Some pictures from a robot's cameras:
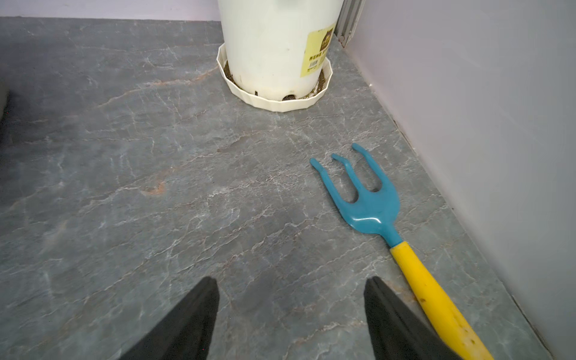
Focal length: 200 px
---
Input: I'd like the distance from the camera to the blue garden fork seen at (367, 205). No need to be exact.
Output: roughly 207 mm
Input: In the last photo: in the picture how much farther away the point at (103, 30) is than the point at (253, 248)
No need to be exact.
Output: roughly 118 mm
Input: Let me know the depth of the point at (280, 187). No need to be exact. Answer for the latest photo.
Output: roughly 214 mm
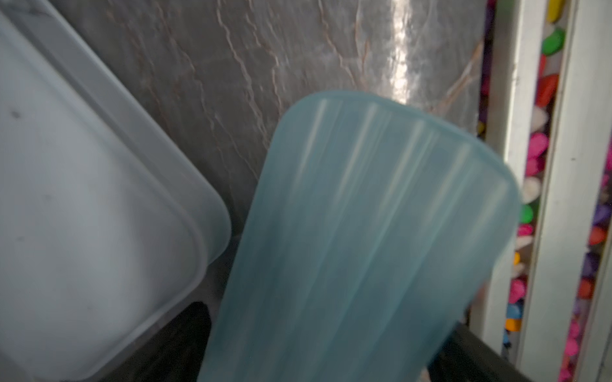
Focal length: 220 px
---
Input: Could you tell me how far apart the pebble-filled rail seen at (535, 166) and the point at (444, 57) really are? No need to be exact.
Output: roughly 57 mm
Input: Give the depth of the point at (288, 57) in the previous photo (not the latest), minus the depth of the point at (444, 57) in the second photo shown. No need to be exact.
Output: 146 mm
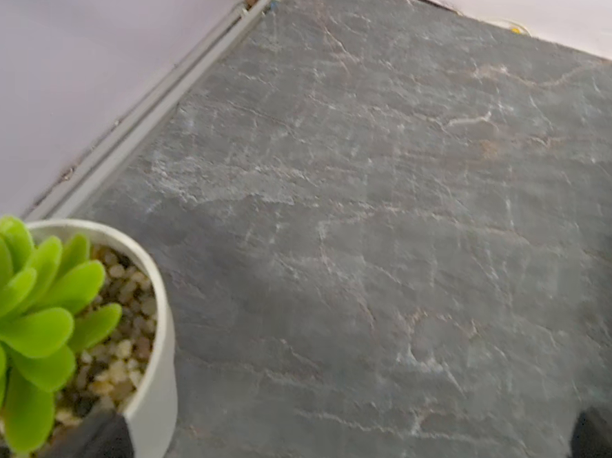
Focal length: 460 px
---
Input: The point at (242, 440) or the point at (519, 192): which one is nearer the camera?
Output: the point at (242, 440)
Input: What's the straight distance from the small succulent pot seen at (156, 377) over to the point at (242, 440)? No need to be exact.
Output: roughly 87 mm
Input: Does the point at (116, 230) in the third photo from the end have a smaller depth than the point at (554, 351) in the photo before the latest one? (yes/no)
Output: no
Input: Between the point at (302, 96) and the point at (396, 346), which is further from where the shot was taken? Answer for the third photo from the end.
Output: the point at (302, 96)
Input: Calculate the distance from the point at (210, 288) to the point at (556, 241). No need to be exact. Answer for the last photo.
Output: roughly 216 mm
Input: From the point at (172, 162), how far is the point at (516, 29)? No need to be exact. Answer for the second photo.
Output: roughly 128 mm
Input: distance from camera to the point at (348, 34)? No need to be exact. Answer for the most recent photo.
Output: roughly 400 mm
